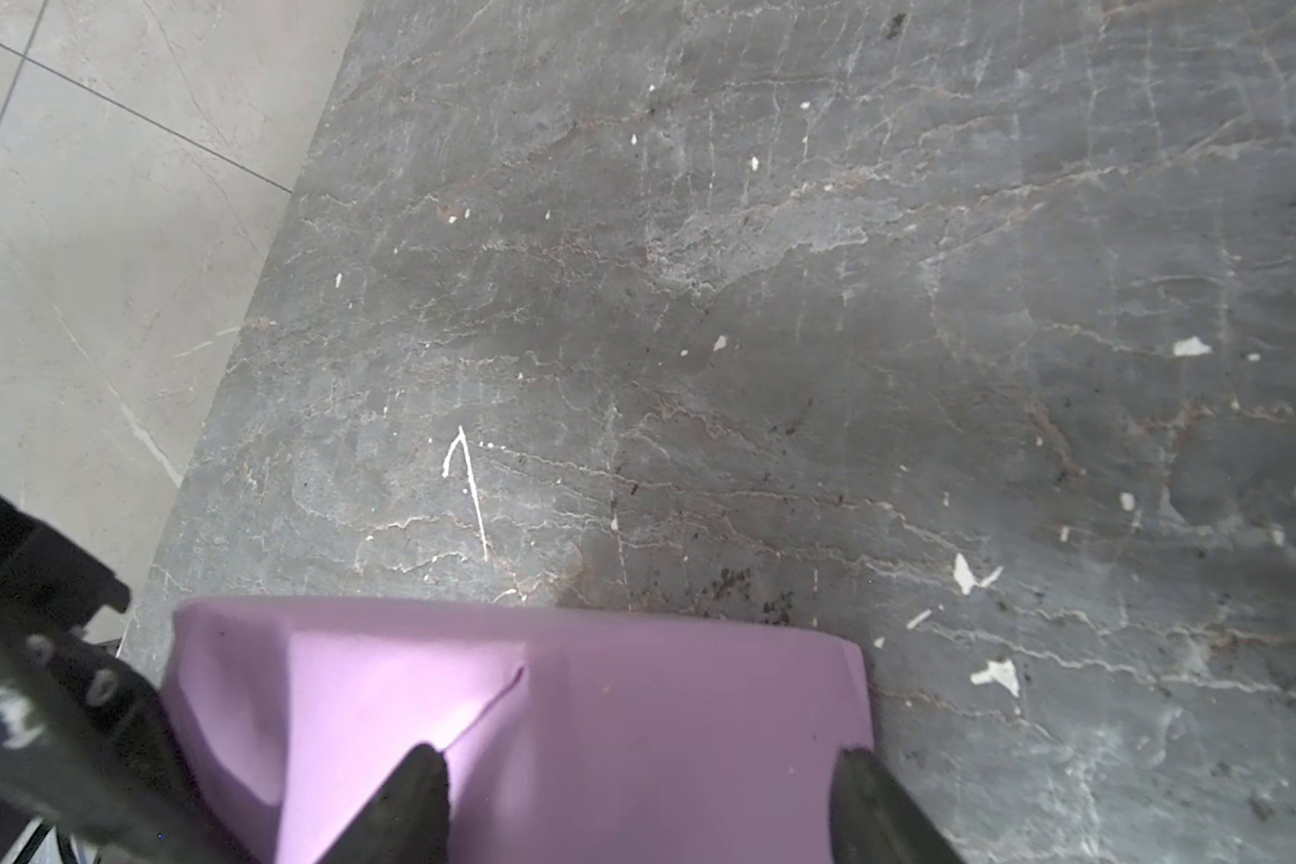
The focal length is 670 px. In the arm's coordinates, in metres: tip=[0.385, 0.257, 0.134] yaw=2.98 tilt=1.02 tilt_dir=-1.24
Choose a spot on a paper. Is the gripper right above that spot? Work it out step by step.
Paper: pixel (636, 705)
Where the gripper would land: (786, 748)
Gap right in the picture ≈ -0.009 m
Gap up in the picture ≈ 0.008 m
Picture right, in the arm's axes = (cos(yaw), sin(yaw)) = (cos(2.98), sin(2.98)) = (-0.987, 0.161)
Picture up, in the arm's axes = (-sin(yaw), cos(yaw)) = (-0.161, -0.987)
Move = gap right × picture right + gap up × picture up = -0.009 × (-0.987, 0.161) + 0.008 × (-0.161, -0.987) = (0.008, -0.009) m
New position = tip + move = (0.385, 0.257) + (0.008, -0.009) = (0.393, 0.248) m
Length of the move = √(0.008² + (-0.009)²) = 0.012 m
Lined up (within 0.02 m)? 0.012 < 0.02, so yes
